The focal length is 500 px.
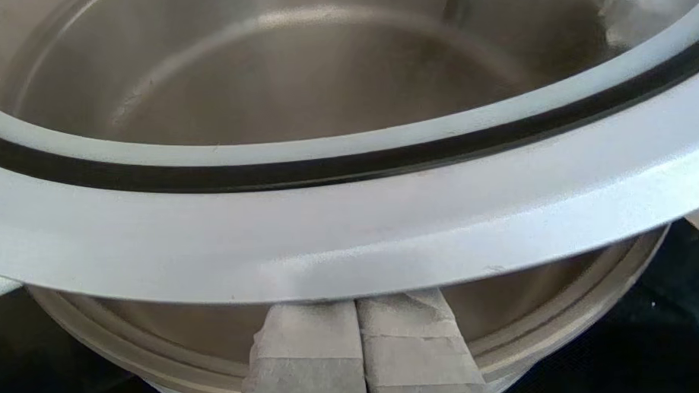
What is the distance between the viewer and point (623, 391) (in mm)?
274

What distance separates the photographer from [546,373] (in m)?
0.28

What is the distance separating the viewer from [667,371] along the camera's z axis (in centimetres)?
28.2

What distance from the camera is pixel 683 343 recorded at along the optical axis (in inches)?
11.47

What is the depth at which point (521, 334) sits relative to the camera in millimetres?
160

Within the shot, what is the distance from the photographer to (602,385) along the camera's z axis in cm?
27.5

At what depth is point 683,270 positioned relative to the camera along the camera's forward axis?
1.048 ft

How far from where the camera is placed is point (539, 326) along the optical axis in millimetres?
160

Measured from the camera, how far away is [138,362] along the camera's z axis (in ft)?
0.49
